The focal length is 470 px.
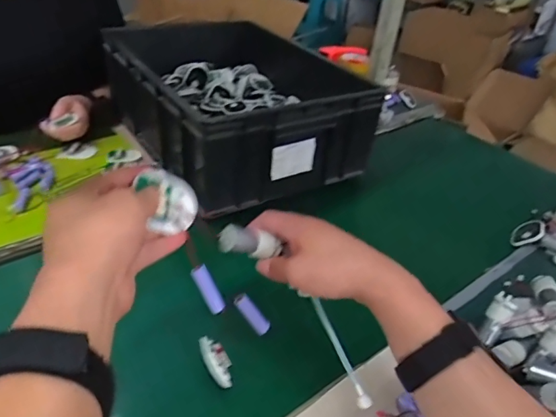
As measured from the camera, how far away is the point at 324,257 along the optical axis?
0.396m

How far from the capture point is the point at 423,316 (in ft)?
1.218

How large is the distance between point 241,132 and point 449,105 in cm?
146.8

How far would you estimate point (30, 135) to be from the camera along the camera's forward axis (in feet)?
2.893

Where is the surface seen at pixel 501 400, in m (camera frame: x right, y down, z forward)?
(0.156, 0.134, 0.326)

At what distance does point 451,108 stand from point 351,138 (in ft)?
4.041

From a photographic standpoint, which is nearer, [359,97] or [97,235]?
[97,235]

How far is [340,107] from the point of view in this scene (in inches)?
30.19

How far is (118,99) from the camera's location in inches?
38.76

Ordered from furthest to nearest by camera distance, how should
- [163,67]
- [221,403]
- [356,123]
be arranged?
[163,67] > [356,123] > [221,403]

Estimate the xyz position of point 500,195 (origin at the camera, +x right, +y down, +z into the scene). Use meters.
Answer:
(0.470, -0.028, 0.985)

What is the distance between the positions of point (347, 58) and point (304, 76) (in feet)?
1.420

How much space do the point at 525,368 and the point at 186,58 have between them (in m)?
0.894

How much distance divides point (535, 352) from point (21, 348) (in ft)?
1.748

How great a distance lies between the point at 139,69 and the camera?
0.776 meters

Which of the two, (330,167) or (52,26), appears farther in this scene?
(52,26)

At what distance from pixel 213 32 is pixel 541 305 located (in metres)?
0.835

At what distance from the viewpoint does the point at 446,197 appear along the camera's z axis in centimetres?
105.7

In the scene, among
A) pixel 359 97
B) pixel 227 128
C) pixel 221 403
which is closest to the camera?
pixel 221 403

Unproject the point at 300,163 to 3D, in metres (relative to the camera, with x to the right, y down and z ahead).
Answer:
(0.038, -0.076, 0.791)

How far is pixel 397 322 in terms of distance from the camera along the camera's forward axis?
0.376 metres

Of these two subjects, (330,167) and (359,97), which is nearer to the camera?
(359,97)

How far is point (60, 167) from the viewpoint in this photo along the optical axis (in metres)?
0.807
